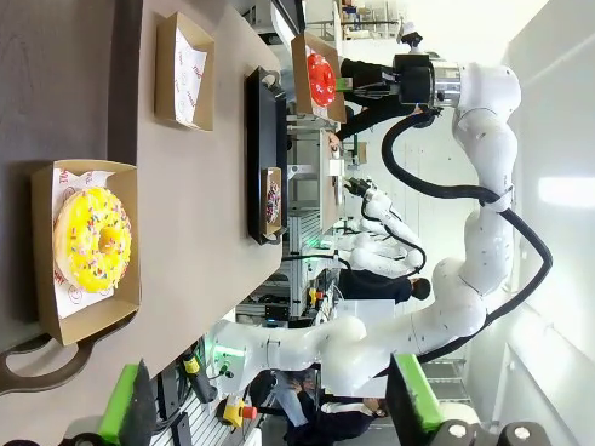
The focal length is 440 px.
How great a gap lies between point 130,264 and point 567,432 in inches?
131.29

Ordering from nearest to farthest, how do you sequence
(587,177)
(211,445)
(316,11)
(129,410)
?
(129,410) < (211,445) < (587,177) < (316,11)

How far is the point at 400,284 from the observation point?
287.6 cm

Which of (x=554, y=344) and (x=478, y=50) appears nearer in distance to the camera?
(x=554, y=344)

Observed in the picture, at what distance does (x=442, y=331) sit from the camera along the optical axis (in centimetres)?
86.0

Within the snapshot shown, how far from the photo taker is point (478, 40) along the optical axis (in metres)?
4.062

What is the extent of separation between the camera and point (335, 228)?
3356 mm

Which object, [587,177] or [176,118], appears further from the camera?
[587,177]

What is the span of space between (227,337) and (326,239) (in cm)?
205.2

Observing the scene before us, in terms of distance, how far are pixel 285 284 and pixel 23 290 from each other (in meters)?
2.366

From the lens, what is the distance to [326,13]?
3852 millimetres

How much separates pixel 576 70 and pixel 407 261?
1.874m

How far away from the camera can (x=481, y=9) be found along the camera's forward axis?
3917 mm

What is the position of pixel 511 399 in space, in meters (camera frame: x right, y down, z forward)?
(2.060, 1.674, 3.616)

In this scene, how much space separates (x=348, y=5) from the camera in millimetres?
4288

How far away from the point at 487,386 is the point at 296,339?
4207mm

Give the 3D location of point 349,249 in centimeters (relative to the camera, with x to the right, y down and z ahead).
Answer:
(36.9, 18.4, 308.3)

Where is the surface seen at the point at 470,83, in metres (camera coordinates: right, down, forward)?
(0.299, -0.239, 0.688)

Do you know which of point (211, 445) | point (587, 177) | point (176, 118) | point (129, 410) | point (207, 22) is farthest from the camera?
point (587, 177)

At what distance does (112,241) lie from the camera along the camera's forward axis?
37.2 centimetres

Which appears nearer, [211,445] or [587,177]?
[211,445]

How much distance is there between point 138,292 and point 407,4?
15.154ft

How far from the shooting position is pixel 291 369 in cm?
109.1
